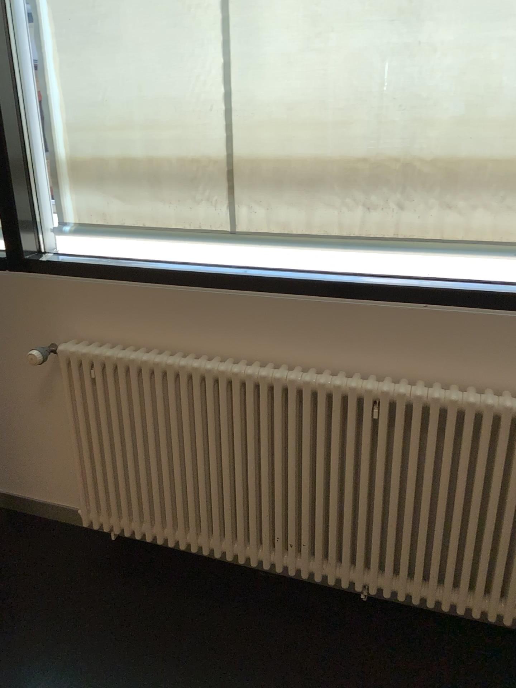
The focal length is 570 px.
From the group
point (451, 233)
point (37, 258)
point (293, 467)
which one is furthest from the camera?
point (37, 258)

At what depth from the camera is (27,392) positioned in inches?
90.7

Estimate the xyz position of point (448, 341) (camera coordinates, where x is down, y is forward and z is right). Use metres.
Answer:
(0.01, 1.62, 0.54)

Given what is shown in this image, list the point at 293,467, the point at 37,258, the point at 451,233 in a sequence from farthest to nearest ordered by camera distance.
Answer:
the point at 37,258 > the point at 293,467 > the point at 451,233

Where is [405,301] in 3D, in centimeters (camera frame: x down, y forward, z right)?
(-10, 163, 42)

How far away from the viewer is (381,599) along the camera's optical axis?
1.97m

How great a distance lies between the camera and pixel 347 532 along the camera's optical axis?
1.85m

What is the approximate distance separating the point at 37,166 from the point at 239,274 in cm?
82

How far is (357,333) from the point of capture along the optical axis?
171 cm

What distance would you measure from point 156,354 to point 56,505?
102 cm

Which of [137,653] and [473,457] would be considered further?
[137,653]

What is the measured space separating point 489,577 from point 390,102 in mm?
1455

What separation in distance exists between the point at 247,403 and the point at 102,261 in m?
0.72

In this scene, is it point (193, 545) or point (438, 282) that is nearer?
point (438, 282)

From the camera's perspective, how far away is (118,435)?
206cm

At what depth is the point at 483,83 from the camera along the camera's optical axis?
155cm

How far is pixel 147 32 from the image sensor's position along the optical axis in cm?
185

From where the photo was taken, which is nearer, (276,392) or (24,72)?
(276,392)

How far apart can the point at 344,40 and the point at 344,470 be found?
4.21ft

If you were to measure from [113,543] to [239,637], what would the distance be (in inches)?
26.6

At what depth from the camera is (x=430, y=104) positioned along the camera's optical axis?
162cm

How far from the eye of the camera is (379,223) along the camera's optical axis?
1.80 m

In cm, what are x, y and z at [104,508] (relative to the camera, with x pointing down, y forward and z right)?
(67, 222, -59)
